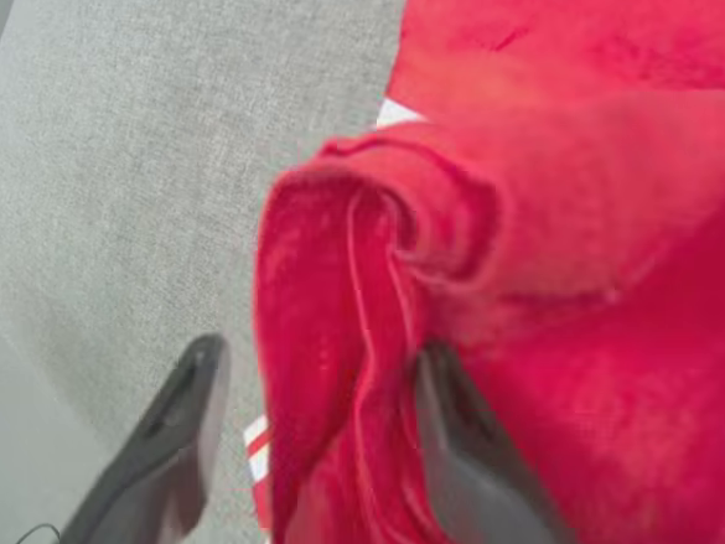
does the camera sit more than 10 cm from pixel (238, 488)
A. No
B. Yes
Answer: B
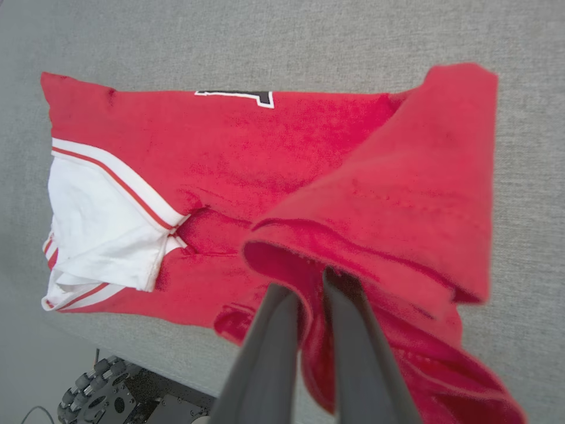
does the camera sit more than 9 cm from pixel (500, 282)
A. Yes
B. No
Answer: A
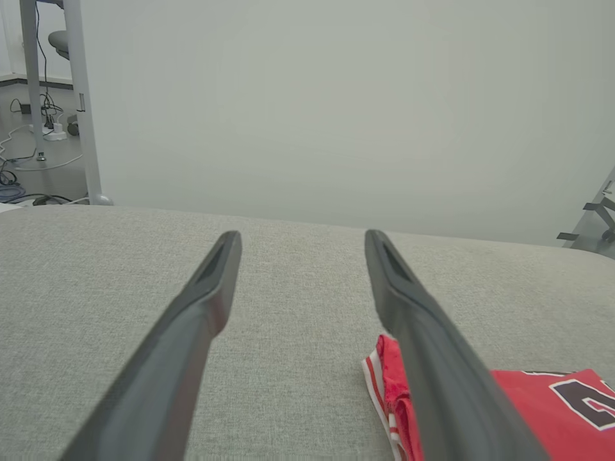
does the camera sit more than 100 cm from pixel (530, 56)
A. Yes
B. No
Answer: B
